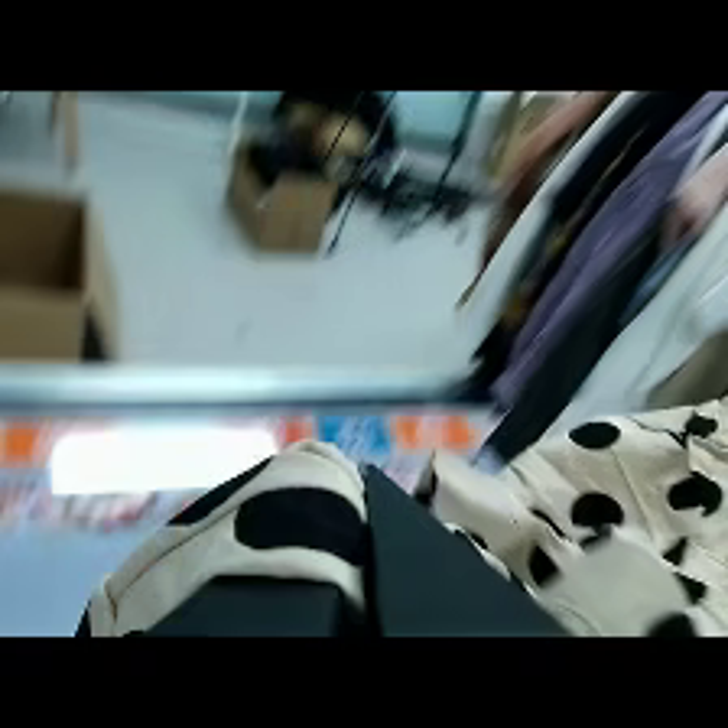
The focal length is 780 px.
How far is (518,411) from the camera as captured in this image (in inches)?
50.88

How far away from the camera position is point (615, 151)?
47.95 inches

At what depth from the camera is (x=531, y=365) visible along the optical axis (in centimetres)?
131.4

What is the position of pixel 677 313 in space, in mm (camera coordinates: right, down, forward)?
(482, -90, 1112)

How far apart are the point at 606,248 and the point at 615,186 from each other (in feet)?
0.34

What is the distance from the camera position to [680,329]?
1.11 m

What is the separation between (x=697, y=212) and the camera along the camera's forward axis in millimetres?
1080

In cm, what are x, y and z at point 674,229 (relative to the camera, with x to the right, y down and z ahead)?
(47.4, -20.9, 110.4)

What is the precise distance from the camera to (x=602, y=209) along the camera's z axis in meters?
1.21

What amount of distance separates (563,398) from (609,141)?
0.41 m

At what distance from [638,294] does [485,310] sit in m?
0.34

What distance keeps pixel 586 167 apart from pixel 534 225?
132 millimetres

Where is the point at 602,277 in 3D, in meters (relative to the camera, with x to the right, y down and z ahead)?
(0.402, -0.151, 1.192)

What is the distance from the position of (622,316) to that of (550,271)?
0.637ft

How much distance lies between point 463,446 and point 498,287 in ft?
1.08

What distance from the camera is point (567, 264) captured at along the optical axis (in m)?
1.26

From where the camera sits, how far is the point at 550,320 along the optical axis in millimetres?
1283

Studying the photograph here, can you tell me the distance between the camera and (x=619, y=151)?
1.21 meters
